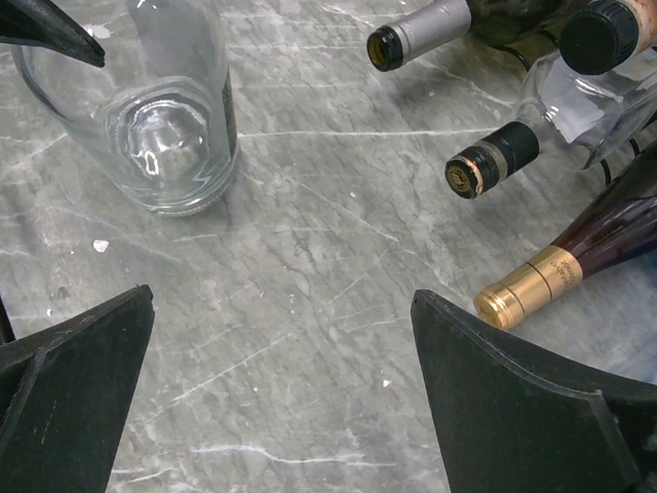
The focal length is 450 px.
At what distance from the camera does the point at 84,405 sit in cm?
10.0

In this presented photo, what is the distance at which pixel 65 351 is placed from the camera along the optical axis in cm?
9.1

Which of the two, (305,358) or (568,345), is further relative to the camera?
(568,345)

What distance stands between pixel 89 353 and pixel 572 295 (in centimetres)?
33.4

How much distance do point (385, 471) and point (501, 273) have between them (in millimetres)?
160

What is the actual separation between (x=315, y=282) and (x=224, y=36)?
0.207m

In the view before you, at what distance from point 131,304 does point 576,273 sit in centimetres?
26.8

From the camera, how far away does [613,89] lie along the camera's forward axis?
28.4cm

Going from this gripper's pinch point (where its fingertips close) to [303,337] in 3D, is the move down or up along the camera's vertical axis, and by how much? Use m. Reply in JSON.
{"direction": "down", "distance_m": 0.044}

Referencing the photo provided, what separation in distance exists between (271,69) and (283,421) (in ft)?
0.849

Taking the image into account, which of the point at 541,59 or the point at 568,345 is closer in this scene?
the point at 541,59

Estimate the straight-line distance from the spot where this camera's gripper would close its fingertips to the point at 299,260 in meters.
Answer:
0.167

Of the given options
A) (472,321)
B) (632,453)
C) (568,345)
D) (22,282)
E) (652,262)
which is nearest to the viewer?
(632,453)

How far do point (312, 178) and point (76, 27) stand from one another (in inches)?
7.86

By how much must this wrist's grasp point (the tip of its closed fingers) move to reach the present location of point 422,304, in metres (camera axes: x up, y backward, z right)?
(0.000, 0.008, 0.045)

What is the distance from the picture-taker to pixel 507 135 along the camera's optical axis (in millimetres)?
278

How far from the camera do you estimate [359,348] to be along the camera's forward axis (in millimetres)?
308

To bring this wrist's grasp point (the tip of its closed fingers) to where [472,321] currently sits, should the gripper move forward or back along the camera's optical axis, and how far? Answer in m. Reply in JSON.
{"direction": "back", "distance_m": 0.035}

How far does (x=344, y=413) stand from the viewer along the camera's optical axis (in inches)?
11.73

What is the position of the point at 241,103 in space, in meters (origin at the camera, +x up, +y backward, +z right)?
(0.109, -0.334, -0.066)

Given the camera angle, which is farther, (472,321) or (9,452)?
(472,321)

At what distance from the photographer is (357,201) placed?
0.330 m

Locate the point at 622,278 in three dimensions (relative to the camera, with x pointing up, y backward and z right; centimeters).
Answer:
(-2.4, -34.7, 21.9)

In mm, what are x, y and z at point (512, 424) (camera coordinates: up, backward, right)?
(-32, -83, 33)

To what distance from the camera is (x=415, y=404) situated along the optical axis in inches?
12.03

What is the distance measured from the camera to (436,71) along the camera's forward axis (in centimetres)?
36.3

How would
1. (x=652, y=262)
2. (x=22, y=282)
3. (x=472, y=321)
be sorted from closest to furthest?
(x=472, y=321), (x=22, y=282), (x=652, y=262)
